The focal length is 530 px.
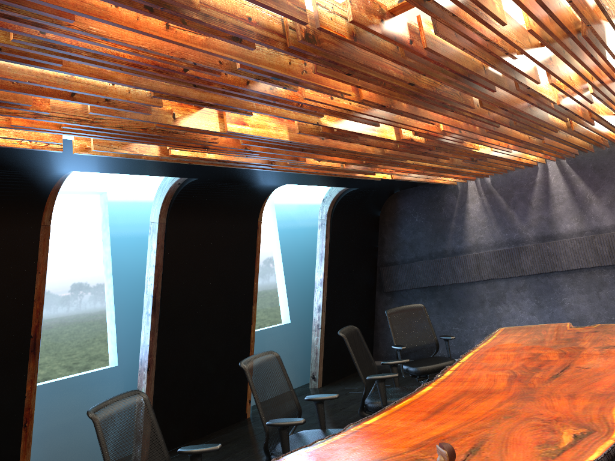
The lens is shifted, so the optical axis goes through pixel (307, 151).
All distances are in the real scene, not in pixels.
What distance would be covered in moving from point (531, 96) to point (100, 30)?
3.34 meters

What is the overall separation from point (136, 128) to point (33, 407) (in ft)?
11.0

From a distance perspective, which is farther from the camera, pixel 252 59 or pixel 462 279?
pixel 462 279

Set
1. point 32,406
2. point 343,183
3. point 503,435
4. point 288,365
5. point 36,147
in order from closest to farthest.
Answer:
point 503,435, point 36,147, point 32,406, point 343,183, point 288,365

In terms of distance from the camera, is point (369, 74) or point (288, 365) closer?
point (369, 74)

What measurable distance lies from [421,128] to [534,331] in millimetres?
2873

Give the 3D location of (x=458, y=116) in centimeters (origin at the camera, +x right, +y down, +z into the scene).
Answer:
(132, -31, 462)

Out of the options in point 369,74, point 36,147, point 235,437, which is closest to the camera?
point 369,74

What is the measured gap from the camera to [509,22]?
3146 millimetres

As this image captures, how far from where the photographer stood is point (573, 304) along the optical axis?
7.82m

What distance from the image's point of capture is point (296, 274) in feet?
31.5

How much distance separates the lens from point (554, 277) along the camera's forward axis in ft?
26.3

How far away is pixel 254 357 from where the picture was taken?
13.8ft

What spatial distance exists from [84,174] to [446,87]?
16.5 ft

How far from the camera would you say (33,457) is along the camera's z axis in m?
5.65

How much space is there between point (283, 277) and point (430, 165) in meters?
3.81

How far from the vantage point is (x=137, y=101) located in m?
3.13

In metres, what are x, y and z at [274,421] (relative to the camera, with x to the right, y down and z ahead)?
(-0.24, 1.93, 3.76)

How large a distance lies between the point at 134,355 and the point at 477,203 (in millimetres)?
5783

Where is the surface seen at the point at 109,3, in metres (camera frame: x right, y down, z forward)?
(-0.83, -0.62, 2.21)

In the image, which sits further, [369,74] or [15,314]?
[15,314]

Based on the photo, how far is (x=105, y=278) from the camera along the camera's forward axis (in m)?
6.97

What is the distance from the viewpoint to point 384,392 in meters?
4.75
